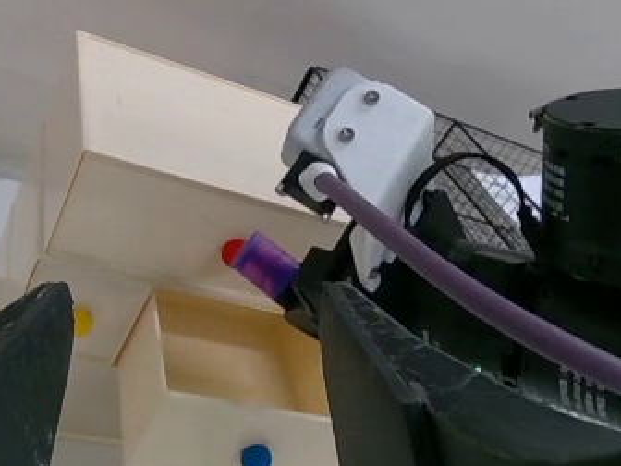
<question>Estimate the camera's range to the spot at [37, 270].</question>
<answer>16.6 inches</answer>
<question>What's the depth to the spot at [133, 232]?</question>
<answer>16.7 inches</answer>
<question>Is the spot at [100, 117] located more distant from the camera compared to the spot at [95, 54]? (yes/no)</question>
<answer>no</answer>
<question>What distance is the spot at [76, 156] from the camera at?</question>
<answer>15.5 inches</answer>
